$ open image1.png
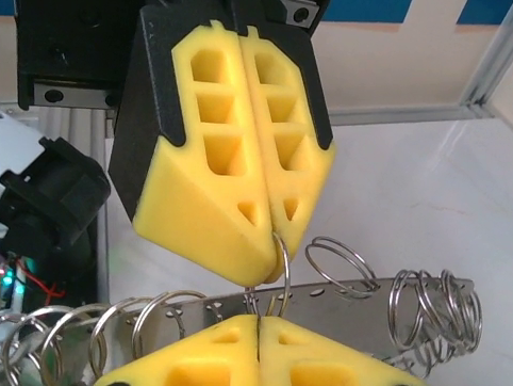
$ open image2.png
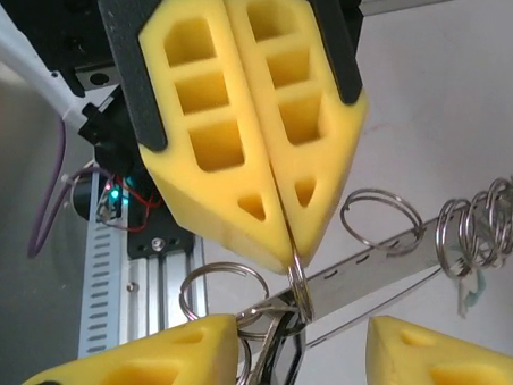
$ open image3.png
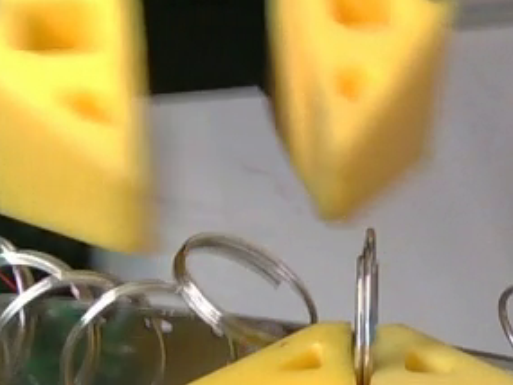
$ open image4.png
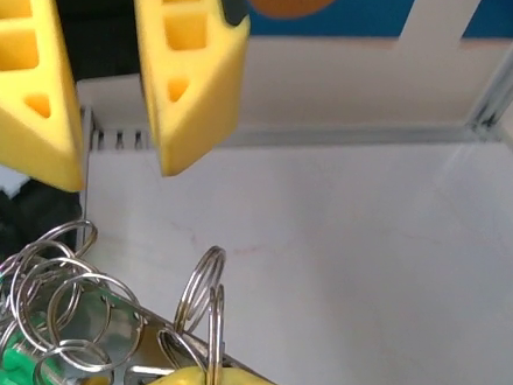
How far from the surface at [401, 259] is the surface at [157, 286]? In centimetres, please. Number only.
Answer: 32.5
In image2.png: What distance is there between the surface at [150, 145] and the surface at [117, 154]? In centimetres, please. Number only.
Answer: 33.8
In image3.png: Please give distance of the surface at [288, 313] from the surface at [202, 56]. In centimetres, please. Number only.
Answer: 38.6
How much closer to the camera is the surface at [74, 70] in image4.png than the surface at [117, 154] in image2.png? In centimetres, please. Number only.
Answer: 25.2
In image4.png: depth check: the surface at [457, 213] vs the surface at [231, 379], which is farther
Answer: surface at [457, 213]
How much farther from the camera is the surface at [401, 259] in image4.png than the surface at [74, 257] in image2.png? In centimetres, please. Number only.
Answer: 12.1
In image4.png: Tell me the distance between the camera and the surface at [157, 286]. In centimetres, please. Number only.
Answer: 53.5
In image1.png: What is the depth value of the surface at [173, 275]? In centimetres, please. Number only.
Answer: 45.4
